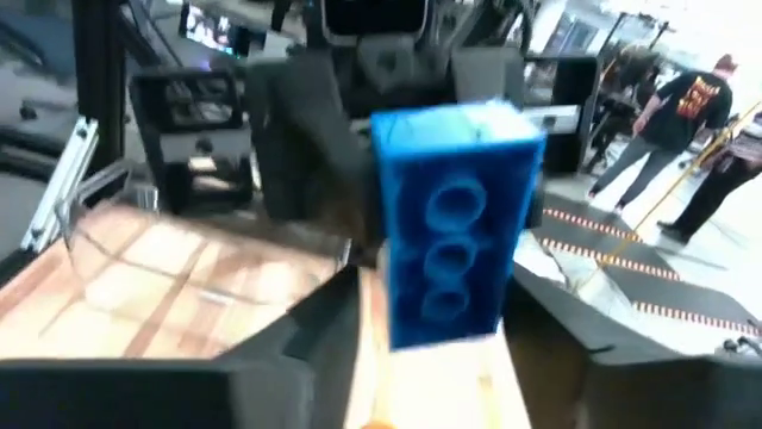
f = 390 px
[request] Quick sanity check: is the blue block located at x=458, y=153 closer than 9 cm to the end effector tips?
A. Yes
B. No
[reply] A.
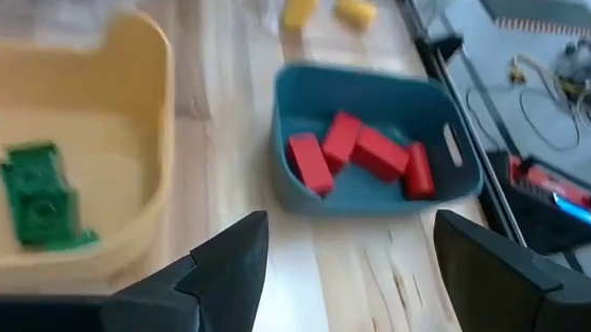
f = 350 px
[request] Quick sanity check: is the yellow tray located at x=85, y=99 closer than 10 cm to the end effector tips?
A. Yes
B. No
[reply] B.
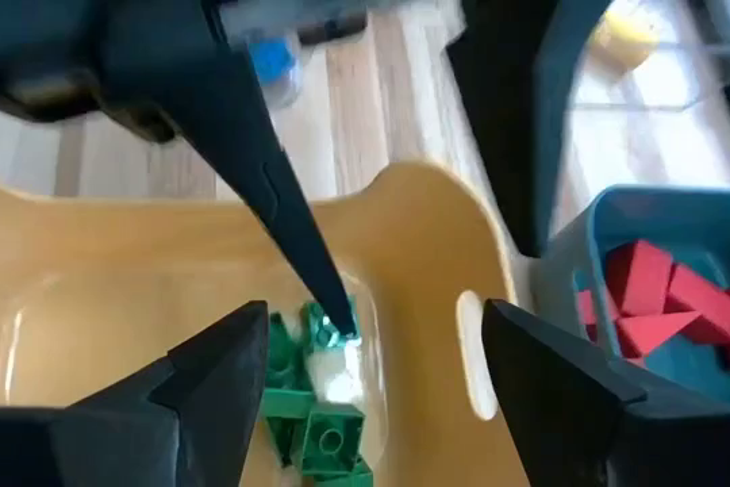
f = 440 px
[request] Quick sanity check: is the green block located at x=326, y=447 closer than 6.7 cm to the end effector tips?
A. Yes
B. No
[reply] B.
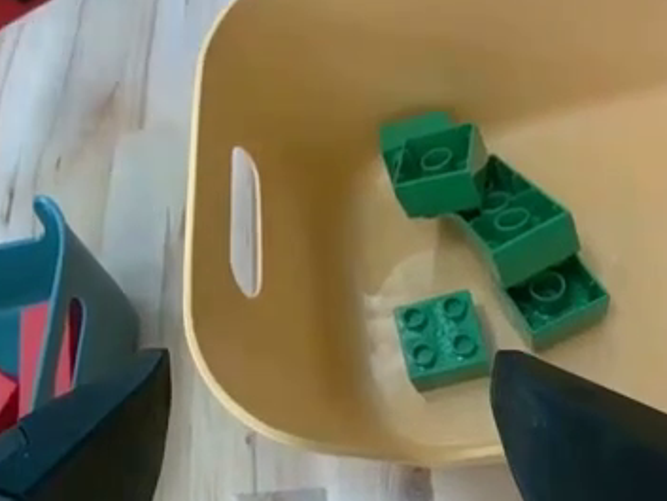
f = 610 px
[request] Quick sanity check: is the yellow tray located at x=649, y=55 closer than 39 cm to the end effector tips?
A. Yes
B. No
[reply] A.
